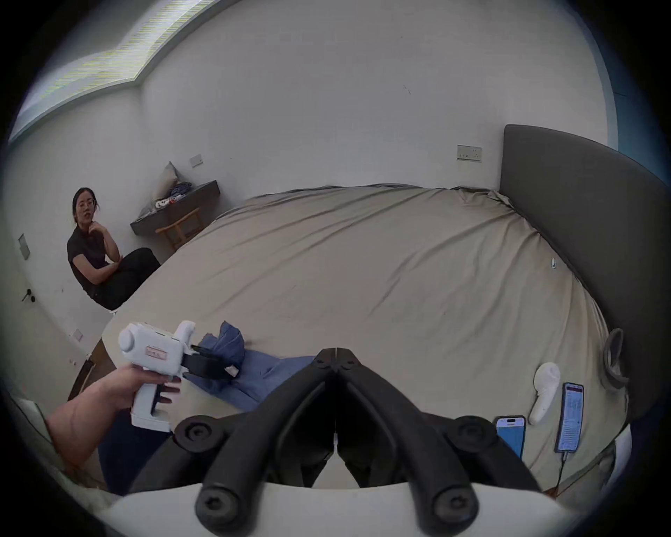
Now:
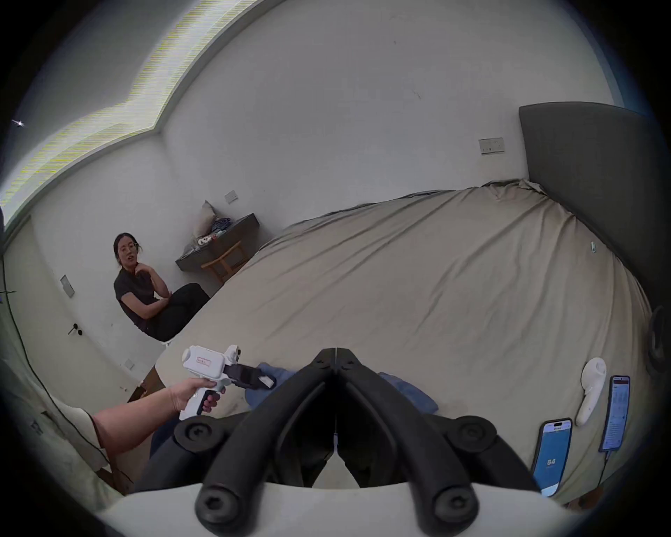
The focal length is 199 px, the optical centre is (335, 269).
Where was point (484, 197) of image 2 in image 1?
[452, 199]
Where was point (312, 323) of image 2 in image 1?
[263, 297]
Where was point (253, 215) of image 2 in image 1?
[215, 182]
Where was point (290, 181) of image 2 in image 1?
[260, 152]
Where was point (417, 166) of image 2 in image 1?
[390, 158]
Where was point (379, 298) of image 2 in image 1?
[334, 278]
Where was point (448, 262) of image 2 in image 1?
[407, 253]
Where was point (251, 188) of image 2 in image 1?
[218, 154]
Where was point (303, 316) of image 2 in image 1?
[254, 289]
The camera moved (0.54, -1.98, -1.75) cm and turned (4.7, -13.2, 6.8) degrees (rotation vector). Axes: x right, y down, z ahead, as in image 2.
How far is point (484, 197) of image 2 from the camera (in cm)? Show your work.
Same point in image 1: (452, 199)
Lens distortion: too large to triangulate
Depth by eye ≈ 84.6 cm
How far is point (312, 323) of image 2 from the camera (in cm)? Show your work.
Same point in image 1: (263, 297)
Lens distortion: small
Corrected for the turn = (263, 297) rotated by (-4.7, 13.2, -6.8) degrees = (315, 317)
Disparity in y = 317 - 323 = -6 px, too small to triangulate
Depth by eye ≈ 59.0 cm
